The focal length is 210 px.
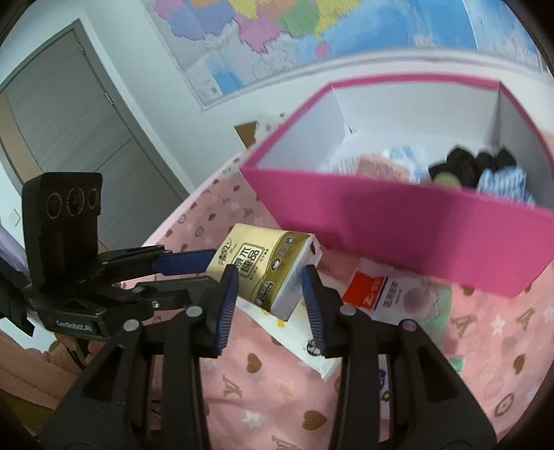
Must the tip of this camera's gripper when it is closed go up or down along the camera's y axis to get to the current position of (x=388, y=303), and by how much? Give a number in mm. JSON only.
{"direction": "down", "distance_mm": 26}

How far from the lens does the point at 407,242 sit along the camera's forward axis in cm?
13.4

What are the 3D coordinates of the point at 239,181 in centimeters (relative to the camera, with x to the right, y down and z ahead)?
(-5.9, -7.3, 42.6)

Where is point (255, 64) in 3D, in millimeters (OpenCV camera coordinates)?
(-32, -351, 397)

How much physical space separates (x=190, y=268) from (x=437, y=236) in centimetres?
18.6

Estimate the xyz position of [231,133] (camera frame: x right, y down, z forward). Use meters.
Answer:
(-0.125, -0.284, 0.676)

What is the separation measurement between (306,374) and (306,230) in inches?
5.70

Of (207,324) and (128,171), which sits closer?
(207,324)

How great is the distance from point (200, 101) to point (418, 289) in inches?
30.28

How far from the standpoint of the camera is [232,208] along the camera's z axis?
0.36 meters

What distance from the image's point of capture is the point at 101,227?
105.3cm

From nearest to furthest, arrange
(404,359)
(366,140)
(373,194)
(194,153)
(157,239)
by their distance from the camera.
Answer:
(404,359), (373,194), (366,140), (157,239), (194,153)

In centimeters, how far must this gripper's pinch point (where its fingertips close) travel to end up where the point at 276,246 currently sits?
1.9

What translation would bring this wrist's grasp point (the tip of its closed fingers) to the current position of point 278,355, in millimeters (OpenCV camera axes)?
(7, 86, 31)

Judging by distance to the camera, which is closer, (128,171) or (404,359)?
(404,359)

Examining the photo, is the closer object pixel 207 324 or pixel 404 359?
pixel 404 359

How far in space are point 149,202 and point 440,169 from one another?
4.834 feet

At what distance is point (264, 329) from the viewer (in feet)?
0.61

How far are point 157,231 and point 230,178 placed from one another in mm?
204

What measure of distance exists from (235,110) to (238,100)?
0.05 metres

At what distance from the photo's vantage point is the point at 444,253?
0.11 meters

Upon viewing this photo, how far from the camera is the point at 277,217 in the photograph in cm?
24.5

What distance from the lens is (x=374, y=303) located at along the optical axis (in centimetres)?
13.4

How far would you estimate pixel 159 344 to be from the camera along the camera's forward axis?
6.2 centimetres

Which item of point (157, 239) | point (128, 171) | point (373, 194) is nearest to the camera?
point (373, 194)

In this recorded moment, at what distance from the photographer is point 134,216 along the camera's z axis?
120.3 cm

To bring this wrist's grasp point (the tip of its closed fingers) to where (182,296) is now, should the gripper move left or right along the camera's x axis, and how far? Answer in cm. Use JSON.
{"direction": "left", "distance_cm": 4.9}
